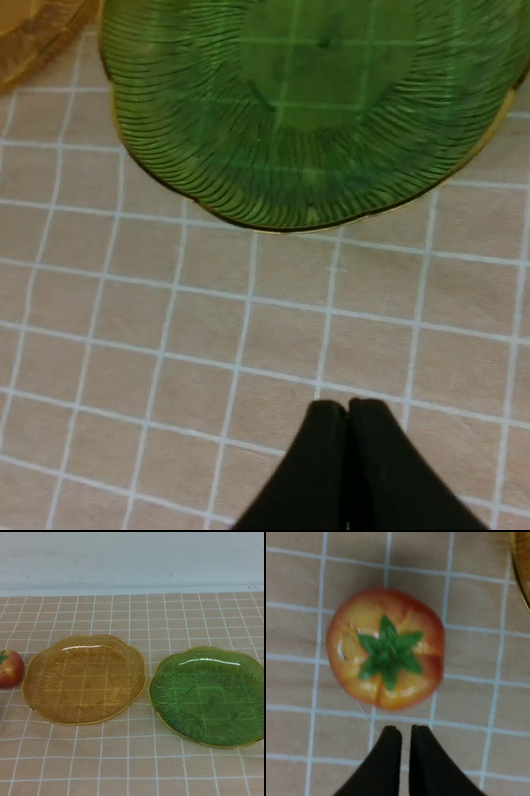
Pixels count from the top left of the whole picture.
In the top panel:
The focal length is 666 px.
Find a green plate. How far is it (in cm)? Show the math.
Position in the image: (310, 125)
Opposite edges: (112, 116), (504, 116)
Apparent size = 504 − 112 = 392 px
Physical size ≈ 21.2 cm
Depth = focal length × physical size ÷ apparent size = 666 × 21.2 ÷ 392 = 36.0 cm
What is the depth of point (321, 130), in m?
0.38
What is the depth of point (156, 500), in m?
0.36
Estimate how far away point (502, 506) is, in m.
0.32
